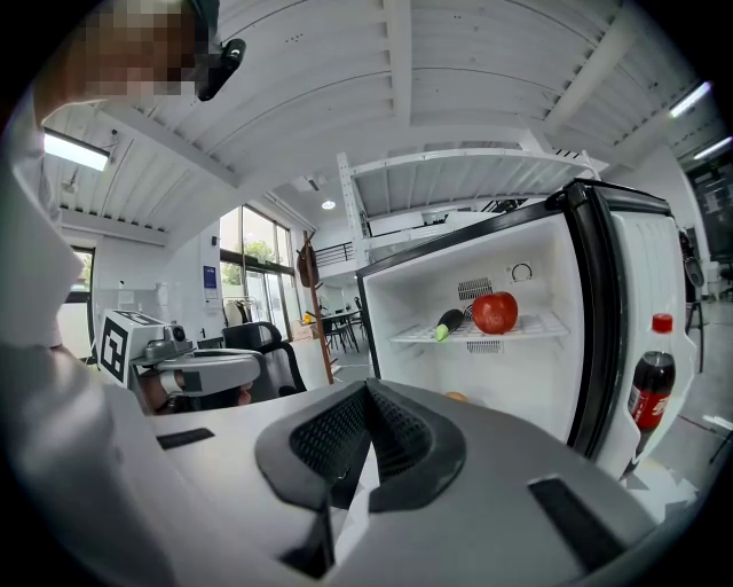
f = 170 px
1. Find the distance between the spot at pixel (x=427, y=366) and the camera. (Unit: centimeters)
50.2
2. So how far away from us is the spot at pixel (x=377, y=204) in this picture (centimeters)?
116.5
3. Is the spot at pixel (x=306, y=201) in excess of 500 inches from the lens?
No.
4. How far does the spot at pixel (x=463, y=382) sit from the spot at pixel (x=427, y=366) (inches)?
4.6
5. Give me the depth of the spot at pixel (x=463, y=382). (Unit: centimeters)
43.7
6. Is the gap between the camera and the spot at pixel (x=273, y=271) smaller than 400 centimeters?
No.
